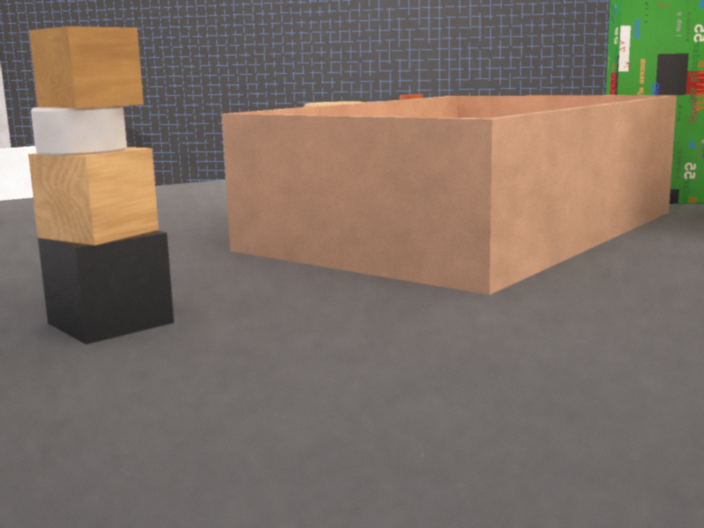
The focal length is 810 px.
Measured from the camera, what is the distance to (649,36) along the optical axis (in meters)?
0.860

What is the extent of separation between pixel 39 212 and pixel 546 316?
319 millimetres

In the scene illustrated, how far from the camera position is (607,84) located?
0.918 metres

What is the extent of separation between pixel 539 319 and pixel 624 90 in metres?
0.465

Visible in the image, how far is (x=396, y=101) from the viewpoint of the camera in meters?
0.875

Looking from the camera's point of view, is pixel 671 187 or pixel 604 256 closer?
pixel 604 256

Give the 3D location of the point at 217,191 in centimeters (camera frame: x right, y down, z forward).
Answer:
(-17.9, -9.7, 108.4)

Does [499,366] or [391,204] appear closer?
[499,366]

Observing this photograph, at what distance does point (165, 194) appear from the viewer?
107.2cm

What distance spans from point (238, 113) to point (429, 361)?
0.334 meters

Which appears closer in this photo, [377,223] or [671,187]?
[377,223]

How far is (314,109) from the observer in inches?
30.46

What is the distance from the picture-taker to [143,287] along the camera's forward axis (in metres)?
0.498

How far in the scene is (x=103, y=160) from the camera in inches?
18.50

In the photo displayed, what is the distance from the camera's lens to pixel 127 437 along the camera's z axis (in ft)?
1.164

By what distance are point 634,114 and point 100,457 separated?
1.905 ft

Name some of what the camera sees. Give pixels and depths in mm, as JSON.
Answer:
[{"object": "cylinder", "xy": [78, 130], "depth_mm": 465}, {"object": "cube", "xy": [107, 286], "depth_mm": 482}, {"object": "block", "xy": [86, 67], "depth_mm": 458}]

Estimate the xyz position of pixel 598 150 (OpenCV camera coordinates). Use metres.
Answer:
(0.207, -0.096, 0.681)
